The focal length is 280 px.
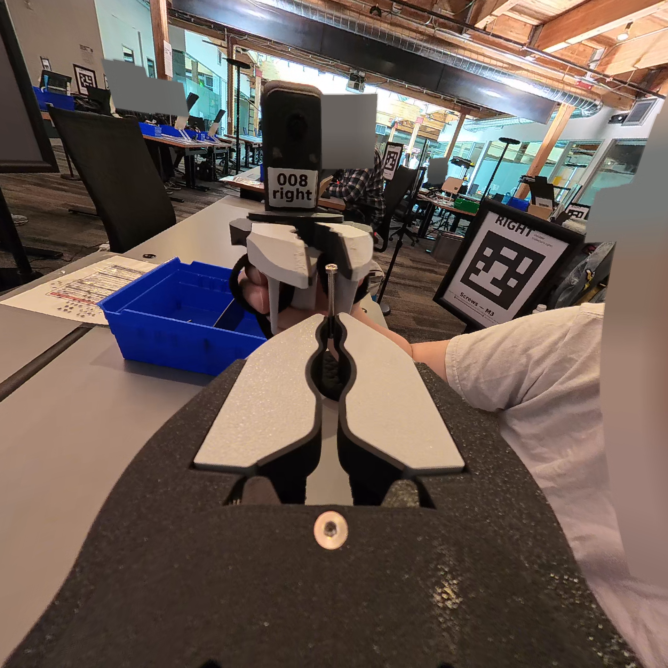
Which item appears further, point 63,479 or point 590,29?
point 590,29

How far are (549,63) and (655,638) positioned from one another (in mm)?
6987

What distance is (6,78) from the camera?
60.2cm

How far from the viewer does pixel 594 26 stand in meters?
3.549

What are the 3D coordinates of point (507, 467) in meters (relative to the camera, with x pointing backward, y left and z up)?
(-0.064, -0.040, -0.031)

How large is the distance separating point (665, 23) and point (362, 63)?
3943mm

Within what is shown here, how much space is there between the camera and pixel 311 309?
0.218 metres

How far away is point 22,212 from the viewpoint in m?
2.523

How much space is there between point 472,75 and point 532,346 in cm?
673.3

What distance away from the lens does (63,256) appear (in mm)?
2030

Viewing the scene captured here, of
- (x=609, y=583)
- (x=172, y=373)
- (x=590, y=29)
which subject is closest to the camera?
(x=609, y=583)

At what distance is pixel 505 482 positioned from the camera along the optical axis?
0.201 ft

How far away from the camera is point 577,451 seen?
0.303 metres

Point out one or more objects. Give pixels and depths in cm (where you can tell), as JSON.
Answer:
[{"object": "blue bin", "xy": [173, 318]}, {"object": "framed marker board", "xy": [502, 267], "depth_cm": 71.8}, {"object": "white sleeve", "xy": [524, 361], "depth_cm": 34.5}, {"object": "grey table", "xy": [72, 415], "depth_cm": 34.8}]

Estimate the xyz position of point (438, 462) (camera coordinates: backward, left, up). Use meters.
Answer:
(-0.065, -0.024, -0.030)

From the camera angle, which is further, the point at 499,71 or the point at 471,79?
the point at 471,79

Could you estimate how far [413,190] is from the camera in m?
2.065

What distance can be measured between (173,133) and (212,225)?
12.425 ft
